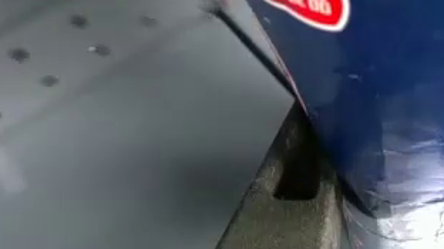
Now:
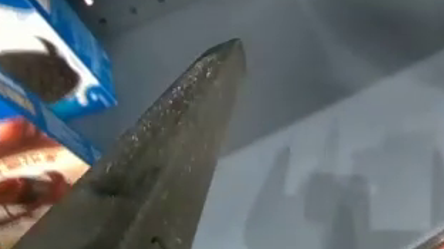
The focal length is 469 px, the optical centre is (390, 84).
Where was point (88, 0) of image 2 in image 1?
out of view
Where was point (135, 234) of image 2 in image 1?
on the gripper
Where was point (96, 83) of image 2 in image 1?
out of view
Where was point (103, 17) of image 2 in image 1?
out of view
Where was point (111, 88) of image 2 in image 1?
out of view
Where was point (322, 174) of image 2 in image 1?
out of view
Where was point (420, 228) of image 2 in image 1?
out of view
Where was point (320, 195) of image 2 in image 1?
out of view
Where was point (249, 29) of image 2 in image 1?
out of view
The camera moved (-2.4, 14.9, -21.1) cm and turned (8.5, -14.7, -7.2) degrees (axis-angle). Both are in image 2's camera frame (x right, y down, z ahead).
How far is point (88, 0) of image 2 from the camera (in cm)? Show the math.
Same point in image 1: out of view, so can't triangulate
Depth ≈ 37.0 cm
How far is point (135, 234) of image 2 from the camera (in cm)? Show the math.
Same point in image 1: it moves with the camera, so can't triangulate
Depth ≈ 7.2 cm
